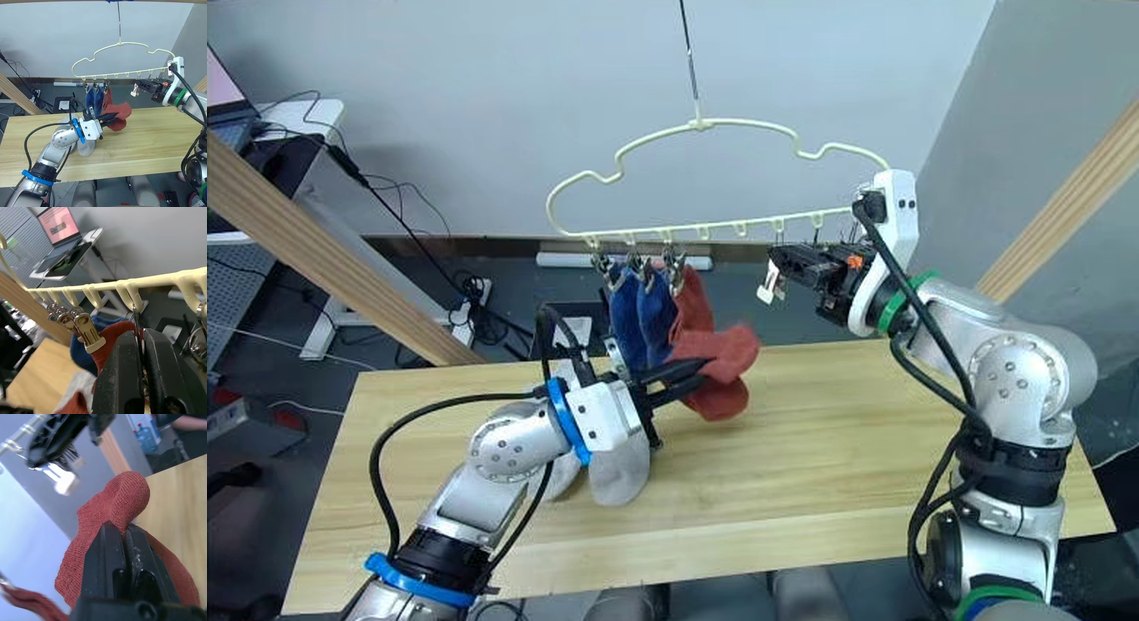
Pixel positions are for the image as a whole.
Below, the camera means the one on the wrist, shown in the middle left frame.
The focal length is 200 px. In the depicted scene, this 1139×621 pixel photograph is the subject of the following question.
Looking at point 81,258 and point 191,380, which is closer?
point 191,380

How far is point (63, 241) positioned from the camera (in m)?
1.417

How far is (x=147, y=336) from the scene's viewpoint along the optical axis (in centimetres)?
8.8

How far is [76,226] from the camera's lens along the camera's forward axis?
127.3cm

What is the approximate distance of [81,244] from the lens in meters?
1.217

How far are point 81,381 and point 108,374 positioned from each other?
0.394 metres

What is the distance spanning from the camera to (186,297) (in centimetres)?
8.8

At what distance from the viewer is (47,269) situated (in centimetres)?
127.4

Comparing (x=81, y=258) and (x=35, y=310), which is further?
(x=81, y=258)

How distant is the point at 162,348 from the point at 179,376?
0.56 inches

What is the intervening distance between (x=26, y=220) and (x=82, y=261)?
0.818 metres

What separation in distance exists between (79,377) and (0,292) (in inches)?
10.65

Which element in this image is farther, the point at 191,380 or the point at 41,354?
the point at 41,354

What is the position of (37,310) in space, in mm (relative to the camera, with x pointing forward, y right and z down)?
(534, -171, 0)

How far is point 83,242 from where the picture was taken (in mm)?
1217

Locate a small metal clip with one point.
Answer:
(136, 321)

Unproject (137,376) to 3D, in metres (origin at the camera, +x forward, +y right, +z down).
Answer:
(0.064, 0.011, 0.022)

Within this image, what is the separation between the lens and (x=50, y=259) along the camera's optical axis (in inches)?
55.13
